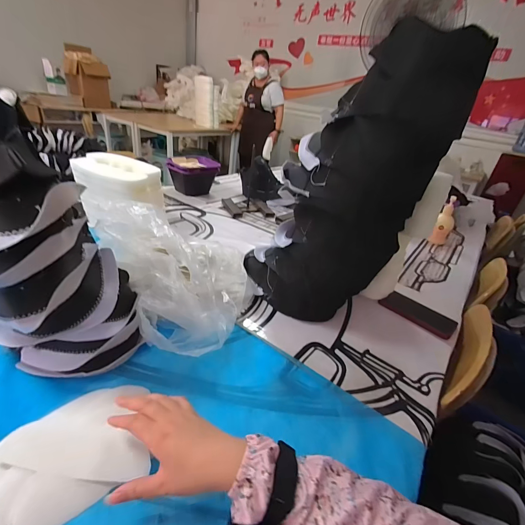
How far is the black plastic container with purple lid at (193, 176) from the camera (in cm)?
130.4
